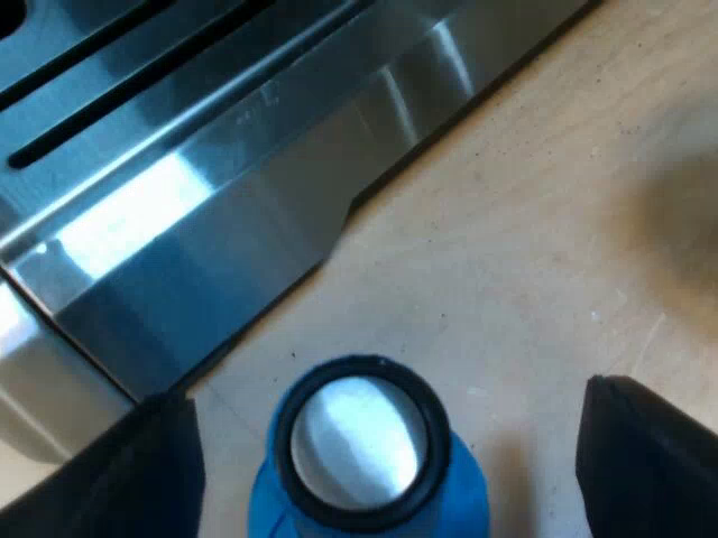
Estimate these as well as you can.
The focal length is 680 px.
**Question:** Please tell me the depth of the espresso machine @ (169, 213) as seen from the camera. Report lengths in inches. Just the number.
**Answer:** 5.0

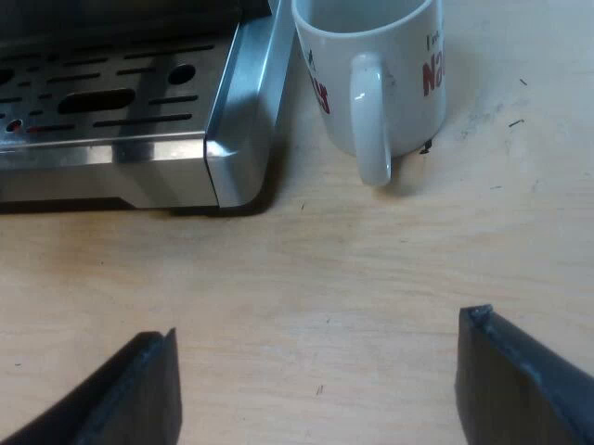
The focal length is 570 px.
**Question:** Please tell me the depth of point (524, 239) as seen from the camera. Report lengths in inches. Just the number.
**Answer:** 12.0

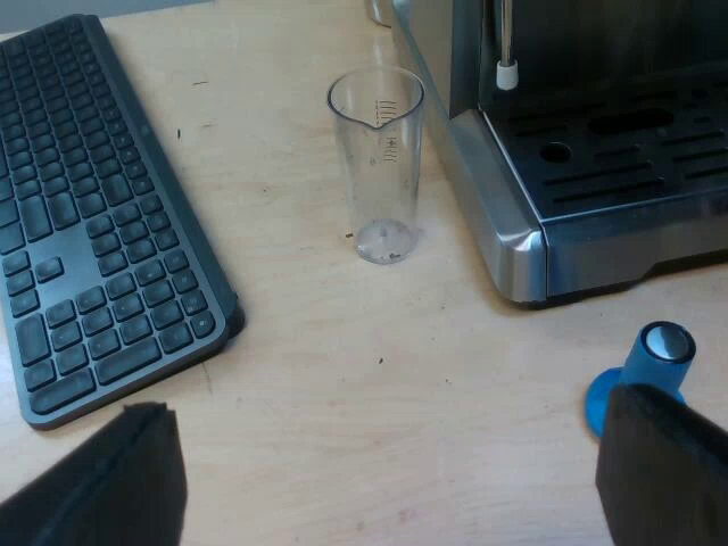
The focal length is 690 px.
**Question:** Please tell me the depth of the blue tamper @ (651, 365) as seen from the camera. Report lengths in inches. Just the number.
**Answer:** 12.1

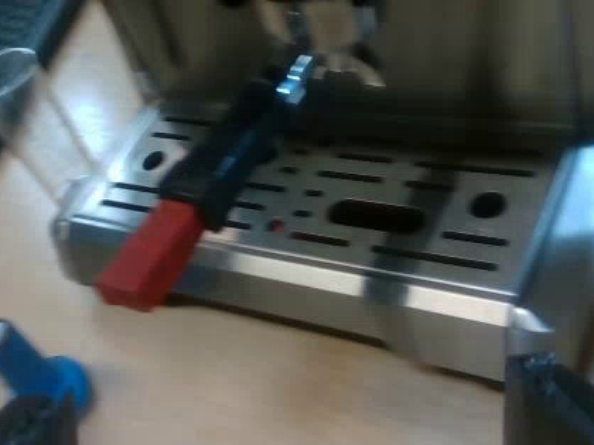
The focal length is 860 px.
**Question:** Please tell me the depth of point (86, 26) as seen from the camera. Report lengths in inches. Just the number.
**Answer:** 32.5

